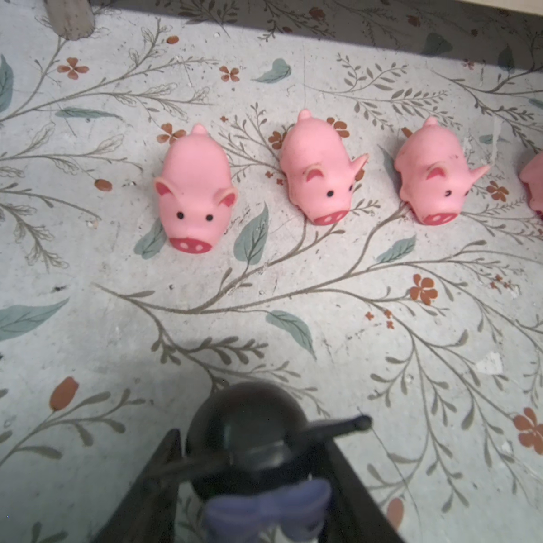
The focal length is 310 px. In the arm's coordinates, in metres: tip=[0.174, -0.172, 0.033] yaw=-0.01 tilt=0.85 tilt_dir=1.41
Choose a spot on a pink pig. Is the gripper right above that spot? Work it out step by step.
Pink pig: pixel (197, 193)
Going straight down, the gripper lands at: (242, 448)
Gap right in the picture: about -0.018 m
Gap up in the picture: about 0.084 m
Picture right, in the arm's axes = (cos(yaw), sin(yaw)) = (cos(-0.01), sin(-0.01)) = (1.000, -0.010)
Picture up, in the arm's axes = (-sin(yaw), cos(yaw)) = (0.010, 1.000)
Move = gap right * picture right + gap up * picture up = -0.018 * (1.000, -0.010) + 0.084 * (0.010, 1.000) = (-0.017, 0.084) m
Target = tip + move = (0.174, -0.172) + (-0.017, 0.084) = (0.157, -0.088) m
Length of the move = sqrt((-0.017)^2 + 0.084^2) = 0.086 m
Lined up (within 0.02 m)? 0.086 >= 0.02, so no
